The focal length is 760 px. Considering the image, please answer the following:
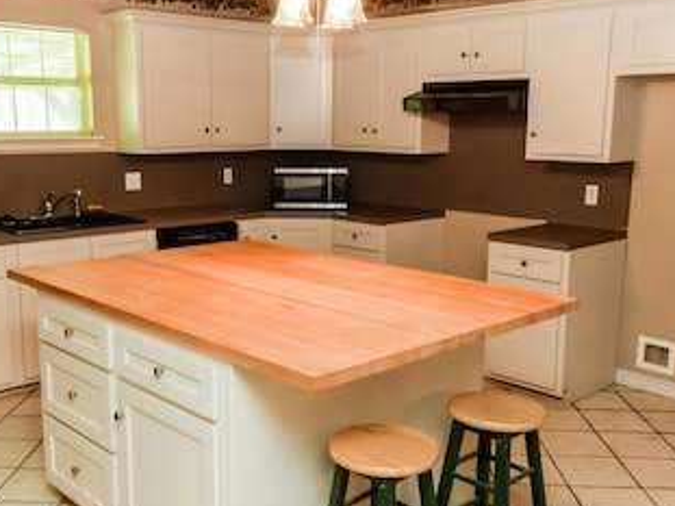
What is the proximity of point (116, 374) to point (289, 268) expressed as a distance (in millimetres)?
827

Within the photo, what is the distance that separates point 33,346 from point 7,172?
1069 mm

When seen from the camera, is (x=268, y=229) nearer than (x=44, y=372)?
No

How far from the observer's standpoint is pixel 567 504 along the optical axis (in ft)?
10.1

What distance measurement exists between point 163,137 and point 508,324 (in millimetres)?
3149

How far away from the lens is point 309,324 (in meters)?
2.18

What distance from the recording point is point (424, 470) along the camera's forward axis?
2086 mm

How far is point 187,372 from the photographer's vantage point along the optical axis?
2.13 meters

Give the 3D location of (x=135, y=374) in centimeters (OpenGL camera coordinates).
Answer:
(-64, -38, -235)

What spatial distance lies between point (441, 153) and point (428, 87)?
0.50 meters

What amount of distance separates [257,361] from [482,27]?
323 centimetres

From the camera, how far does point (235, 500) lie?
6.86ft

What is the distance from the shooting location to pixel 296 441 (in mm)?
2222

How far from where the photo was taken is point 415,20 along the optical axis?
4792 millimetres

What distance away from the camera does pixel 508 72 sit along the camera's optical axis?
174 inches

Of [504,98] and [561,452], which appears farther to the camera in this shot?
[504,98]

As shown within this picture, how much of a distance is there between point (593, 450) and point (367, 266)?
1.46 meters

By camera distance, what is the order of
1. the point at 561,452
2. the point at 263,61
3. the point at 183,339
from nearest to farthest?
the point at 183,339
the point at 561,452
the point at 263,61

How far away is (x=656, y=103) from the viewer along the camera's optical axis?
4159 mm

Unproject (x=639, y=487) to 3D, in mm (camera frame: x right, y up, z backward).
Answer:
(1244, -975, -3249)

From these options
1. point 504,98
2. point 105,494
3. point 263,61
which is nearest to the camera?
point 105,494

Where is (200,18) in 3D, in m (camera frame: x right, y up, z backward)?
(-0.89, 1.51, -4.83)
